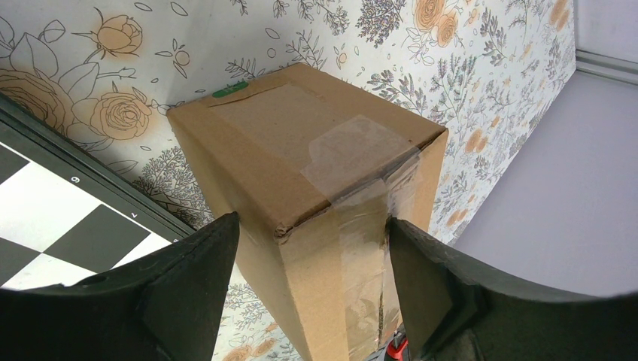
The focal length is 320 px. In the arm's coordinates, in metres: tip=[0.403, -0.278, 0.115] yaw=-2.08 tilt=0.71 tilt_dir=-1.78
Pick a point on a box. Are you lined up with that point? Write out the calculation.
Box: pixel (313, 157)
Where the gripper would land if lowered straight down: (315, 224)
Gap right in the image ~ 0.000 m
Gap up in the image ~ 0.038 m
Image right, in the arm's axes = (cos(yaw), sin(yaw)) = (cos(-2.08), sin(-2.08)) = (-0.487, -0.873)
Image up, in the arm's axes = (-sin(yaw), cos(yaw)) = (0.873, -0.487)
Move = gap right * image right + gap up * image up = 0.000 * (-0.487, -0.873) + 0.038 * (0.873, -0.487) = (0.033, -0.019) m
Target = tip + move = (0.403, -0.278) + (0.033, -0.019) = (0.436, -0.297) m
Length of the move = sqrt(0.033**2 + (-0.019)**2) = 0.038 m
Lined up (within 0.02 m)? 0.038 >= 0.02, so no
